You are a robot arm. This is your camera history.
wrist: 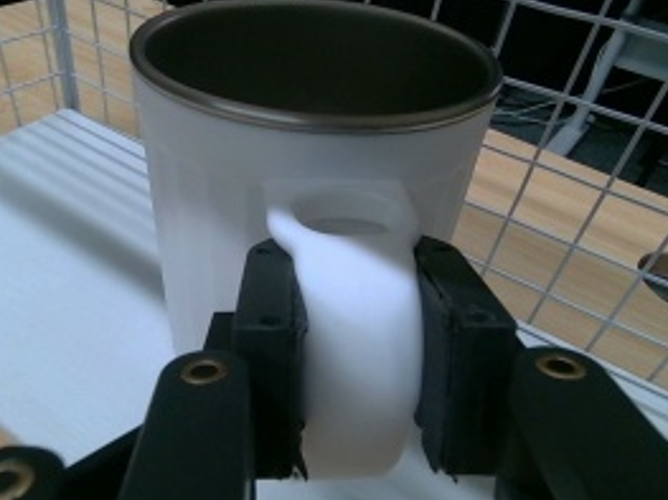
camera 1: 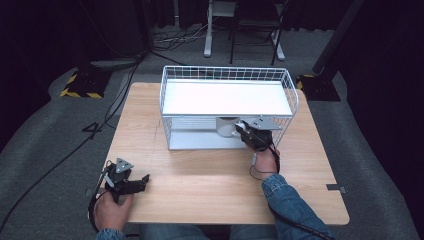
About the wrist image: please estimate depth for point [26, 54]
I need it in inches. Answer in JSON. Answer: {"estimate_in": 15.3}
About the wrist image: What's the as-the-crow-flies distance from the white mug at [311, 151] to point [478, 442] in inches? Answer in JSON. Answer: {"estimate_in": 1.9}
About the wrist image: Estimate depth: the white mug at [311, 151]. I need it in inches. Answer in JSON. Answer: {"estimate_in": 3.3}
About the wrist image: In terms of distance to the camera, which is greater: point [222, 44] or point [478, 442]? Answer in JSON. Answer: {"estimate": "point [222, 44]"}
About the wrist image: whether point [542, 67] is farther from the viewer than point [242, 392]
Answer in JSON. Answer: {"estimate": true}
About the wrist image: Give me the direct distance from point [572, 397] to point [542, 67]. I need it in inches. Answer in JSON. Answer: {"estimate_in": 85.5}
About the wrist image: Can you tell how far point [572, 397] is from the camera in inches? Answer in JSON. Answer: {"estimate_in": 2.5}
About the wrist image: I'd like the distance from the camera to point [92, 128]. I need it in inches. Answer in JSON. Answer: {"estimate_in": 12.0}
